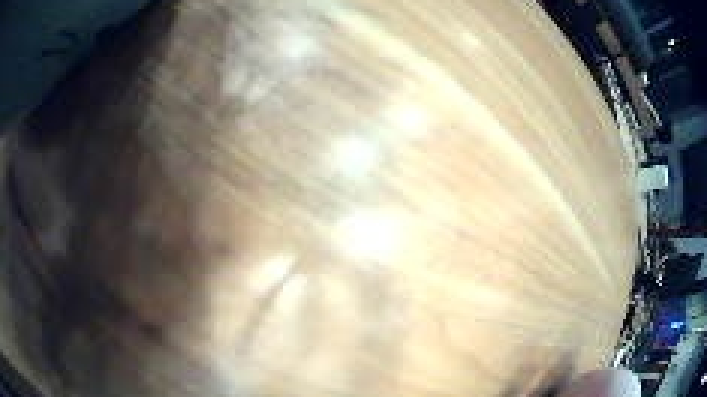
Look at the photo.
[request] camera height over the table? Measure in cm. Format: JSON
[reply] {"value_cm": 6.4}
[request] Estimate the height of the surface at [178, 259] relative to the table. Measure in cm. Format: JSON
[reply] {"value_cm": 0.0}
